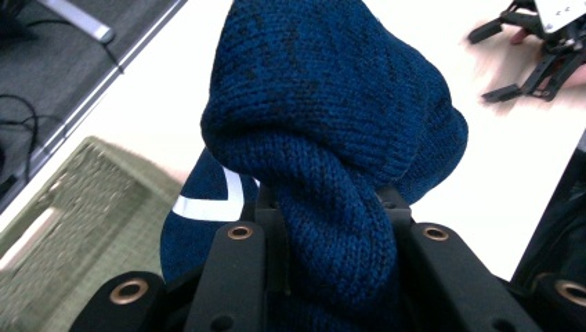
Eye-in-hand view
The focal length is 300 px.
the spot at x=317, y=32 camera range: 7.9 cm
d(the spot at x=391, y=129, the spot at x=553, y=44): 40.5 cm
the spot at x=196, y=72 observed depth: 45.6 cm
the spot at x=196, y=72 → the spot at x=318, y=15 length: 41.8 cm
